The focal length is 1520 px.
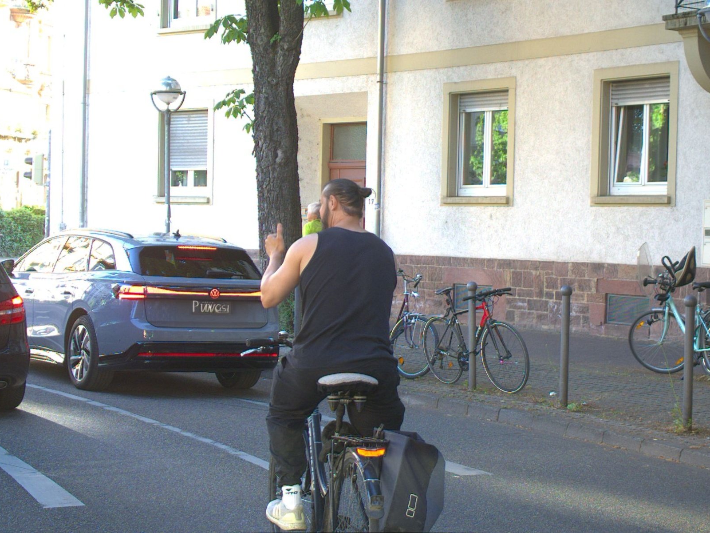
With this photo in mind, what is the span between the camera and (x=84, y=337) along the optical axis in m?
14.7

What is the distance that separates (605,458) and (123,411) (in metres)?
4.21

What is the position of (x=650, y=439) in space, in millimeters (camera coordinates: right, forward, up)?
(2215, 11399, -1284)

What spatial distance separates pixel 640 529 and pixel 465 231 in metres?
14.5

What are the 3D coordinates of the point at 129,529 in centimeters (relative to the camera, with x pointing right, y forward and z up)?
(-117, 791, -136)

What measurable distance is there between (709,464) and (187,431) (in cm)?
391

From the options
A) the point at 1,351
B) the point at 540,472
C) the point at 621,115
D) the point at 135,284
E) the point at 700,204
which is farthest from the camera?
the point at 621,115

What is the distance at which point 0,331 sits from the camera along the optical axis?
39.3ft

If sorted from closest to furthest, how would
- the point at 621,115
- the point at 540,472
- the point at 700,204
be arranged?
the point at 540,472 → the point at 700,204 → the point at 621,115

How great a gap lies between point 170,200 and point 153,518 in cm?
1940

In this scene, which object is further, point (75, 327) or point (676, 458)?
point (75, 327)

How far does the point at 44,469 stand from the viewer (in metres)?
9.73

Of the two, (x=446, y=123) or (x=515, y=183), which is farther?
(x=515, y=183)

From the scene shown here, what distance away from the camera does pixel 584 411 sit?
42.2 feet

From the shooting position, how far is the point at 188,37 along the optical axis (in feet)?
88.7

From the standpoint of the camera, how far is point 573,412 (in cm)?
1293

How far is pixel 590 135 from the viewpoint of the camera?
2054 centimetres

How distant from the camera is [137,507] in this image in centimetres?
847

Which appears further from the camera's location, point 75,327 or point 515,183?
point 515,183

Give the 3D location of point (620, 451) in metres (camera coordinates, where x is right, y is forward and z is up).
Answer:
(2.00, 11.45, -1.38)

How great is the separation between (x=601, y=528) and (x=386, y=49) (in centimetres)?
1634

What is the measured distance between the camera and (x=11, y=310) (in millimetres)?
12045

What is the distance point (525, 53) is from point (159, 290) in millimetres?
9445
